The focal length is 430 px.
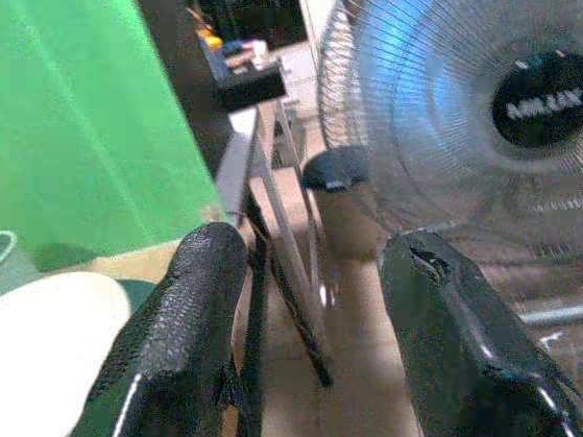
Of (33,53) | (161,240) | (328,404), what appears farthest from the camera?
(328,404)

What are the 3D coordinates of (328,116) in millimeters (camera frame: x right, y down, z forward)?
(46, -130, 540)

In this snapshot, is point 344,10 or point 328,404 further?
point 328,404

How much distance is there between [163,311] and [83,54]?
0.331 metres

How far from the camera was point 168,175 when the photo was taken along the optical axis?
394mm

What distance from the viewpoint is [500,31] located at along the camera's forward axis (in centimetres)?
42.0

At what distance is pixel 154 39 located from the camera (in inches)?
13.64

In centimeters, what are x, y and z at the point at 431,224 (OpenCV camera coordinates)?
(18.4, 0.8, 56.8)

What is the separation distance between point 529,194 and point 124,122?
466 millimetres

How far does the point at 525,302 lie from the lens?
1.830 ft

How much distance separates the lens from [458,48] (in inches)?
17.07

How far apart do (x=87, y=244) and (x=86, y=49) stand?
0.194 m

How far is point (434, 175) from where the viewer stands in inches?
20.10

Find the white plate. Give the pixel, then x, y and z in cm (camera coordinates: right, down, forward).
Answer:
[16,345], at (-16.6, 7.7, 25.3)

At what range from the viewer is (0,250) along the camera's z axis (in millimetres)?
355

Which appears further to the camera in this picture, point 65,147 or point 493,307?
point 65,147

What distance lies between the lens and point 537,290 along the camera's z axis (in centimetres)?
55.5

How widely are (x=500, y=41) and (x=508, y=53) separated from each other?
1.5 centimetres
